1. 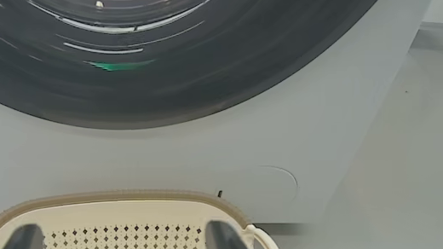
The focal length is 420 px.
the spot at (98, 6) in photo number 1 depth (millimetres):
372
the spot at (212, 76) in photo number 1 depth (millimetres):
382
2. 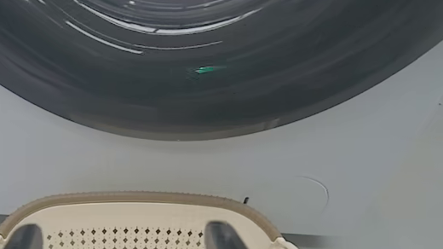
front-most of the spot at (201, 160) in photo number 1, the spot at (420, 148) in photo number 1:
spot at (201, 160) in photo number 1
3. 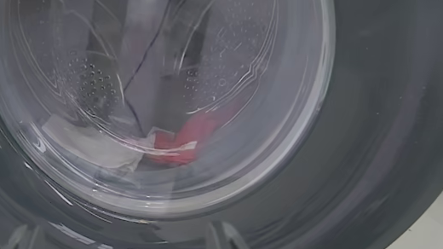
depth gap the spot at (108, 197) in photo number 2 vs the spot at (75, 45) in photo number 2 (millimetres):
89
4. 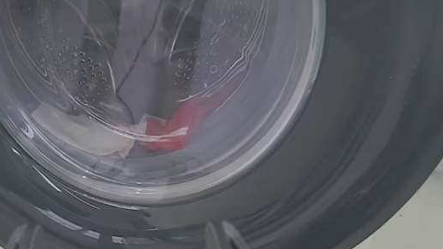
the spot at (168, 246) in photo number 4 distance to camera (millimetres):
379
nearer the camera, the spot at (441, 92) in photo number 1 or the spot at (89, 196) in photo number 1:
spot at (89, 196) in photo number 1
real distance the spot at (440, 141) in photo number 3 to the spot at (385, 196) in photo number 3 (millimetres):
55
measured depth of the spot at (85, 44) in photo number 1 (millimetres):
355
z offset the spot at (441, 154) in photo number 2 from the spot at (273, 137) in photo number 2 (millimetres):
385
